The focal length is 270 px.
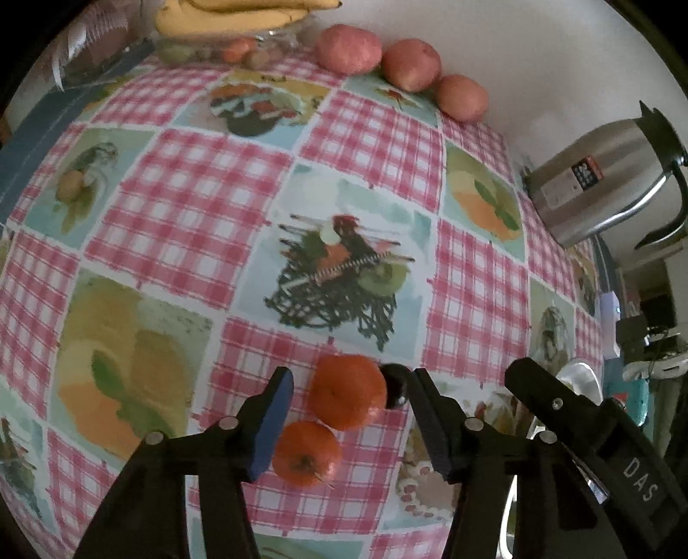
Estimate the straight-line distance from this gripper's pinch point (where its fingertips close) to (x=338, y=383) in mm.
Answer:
12

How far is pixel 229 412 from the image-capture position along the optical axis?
0.13 metres

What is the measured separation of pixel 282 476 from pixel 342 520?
0.06 meters

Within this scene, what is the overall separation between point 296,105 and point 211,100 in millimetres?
81

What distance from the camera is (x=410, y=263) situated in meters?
0.18

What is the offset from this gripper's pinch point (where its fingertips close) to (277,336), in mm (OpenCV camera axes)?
(-40, -16, 15)

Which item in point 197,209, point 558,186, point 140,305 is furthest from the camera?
point 558,186

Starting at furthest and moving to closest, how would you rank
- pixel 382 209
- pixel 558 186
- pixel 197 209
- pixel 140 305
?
pixel 558 186
pixel 382 209
pixel 197 209
pixel 140 305

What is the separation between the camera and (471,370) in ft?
0.59

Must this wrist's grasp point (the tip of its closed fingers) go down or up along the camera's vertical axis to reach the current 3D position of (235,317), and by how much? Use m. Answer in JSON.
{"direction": "up", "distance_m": 0.026}

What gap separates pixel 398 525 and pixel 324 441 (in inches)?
4.16

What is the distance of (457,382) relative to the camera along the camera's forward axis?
0.17 metres

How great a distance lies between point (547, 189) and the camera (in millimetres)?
254

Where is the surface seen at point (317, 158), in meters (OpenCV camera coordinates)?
(-0.024, -0.111, 0.180)

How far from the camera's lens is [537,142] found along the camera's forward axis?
0.29m

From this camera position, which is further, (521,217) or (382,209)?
(521,217)

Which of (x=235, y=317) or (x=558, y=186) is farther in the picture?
(x=558, y=186)

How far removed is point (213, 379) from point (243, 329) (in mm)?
34

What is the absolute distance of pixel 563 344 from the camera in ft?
0.77

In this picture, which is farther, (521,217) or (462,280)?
(521,217)

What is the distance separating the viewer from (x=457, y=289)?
7.56 inches

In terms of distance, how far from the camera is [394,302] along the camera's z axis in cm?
17.2

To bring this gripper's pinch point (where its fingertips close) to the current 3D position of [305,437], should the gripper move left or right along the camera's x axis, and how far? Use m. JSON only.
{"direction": "left", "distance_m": 0.020}

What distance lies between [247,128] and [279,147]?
0.04 metres

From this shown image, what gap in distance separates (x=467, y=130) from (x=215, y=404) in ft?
1.30

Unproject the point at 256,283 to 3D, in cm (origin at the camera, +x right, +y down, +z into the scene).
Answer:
(-5.4, -1.1, 14.8)

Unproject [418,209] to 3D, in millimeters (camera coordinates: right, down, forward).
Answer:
(56, -75, 199)
